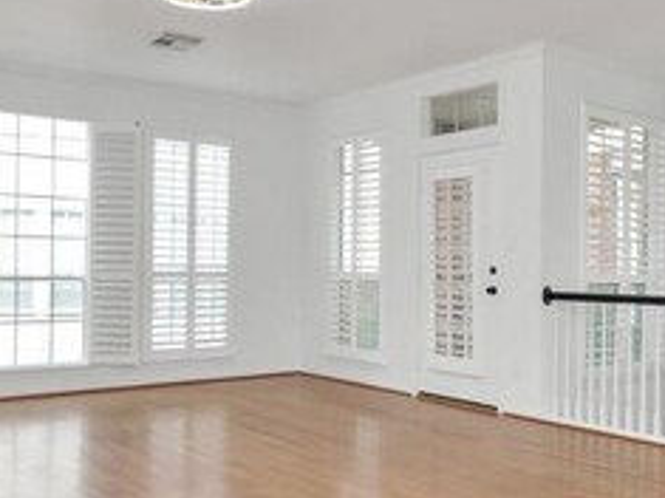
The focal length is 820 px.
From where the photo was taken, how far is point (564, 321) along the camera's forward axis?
5.60m

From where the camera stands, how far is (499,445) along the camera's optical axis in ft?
16.1

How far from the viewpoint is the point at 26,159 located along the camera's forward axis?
6.55 m

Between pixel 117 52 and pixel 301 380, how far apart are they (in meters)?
3.30

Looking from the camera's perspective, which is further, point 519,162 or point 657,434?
point 519,162

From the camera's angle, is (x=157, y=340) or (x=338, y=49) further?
(x=157, y=340)

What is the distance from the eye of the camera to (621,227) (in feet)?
20.5

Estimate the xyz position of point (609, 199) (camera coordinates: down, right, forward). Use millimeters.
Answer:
(-380, 2130, 6183)

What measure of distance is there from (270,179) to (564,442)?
3.97 metres

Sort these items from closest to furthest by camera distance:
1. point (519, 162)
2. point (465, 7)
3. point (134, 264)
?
point (465, 7), point (519, 162), point (134, 264)

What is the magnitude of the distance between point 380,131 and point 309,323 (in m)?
2.04

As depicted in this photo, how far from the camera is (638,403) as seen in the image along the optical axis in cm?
550

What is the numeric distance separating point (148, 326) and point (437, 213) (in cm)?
265

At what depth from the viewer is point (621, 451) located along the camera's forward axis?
4760 millimetres

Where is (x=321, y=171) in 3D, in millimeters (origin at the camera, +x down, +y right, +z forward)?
(-742, -99, 7777)

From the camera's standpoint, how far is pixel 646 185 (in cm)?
653

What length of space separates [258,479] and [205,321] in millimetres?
3374

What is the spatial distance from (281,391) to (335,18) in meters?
3.18

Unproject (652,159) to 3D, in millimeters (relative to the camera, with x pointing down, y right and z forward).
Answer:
(-730, 2621, 6587)

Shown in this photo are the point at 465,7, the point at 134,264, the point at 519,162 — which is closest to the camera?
the point at 465,7

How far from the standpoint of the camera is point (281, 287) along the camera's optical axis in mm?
7902

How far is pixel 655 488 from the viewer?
3.99 meters

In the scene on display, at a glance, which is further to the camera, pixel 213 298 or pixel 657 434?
pixel 213 298
